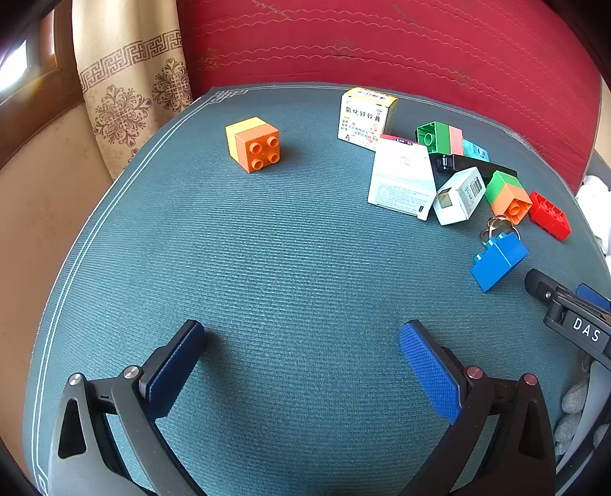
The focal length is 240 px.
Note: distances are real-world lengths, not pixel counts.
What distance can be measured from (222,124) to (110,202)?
0.171 meters

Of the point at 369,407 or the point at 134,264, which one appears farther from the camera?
the point at 134,264

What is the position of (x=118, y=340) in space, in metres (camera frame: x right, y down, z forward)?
(-0.111, 0.052, 0.104)

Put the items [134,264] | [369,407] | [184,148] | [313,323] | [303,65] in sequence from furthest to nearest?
[303,65], [184,148], [134,264], [313,323], [369,407]

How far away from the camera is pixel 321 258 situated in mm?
137

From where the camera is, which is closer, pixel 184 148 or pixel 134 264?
pixel 134 264

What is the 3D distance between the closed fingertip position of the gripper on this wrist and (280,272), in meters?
0.028

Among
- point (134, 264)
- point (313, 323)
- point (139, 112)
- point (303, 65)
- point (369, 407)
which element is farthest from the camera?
point (303, 65)

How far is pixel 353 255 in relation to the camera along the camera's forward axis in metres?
0.138

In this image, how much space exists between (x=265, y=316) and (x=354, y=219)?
8.6 centimetres

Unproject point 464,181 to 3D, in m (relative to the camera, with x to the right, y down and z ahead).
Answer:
(0.119, -0.055, 0.136)

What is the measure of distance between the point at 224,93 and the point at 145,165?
26.9cm

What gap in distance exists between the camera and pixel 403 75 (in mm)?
389

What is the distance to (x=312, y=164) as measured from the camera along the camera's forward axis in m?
0.193

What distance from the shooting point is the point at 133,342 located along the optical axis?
0.105 metres

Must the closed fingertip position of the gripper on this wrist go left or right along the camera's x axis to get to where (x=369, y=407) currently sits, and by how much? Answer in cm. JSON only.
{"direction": "right", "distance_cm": 3.2}

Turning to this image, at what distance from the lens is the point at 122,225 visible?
0.528 ft

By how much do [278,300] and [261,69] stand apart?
0.536 meters

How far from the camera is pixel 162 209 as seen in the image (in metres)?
0.168

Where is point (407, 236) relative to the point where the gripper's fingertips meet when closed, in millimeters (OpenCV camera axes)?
(71, -48, 15)

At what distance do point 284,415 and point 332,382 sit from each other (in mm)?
27

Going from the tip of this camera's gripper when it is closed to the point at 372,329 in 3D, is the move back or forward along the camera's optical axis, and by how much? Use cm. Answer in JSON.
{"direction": "back", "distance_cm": 1.9}

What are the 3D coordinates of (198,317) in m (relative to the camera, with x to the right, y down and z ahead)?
(-0.056, 0.034, 0.116)

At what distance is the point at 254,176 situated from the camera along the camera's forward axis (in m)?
0.184

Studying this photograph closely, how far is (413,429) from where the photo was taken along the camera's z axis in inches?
3.14

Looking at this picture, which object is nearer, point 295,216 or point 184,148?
point 295,216

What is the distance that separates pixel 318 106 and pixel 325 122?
6.8cm
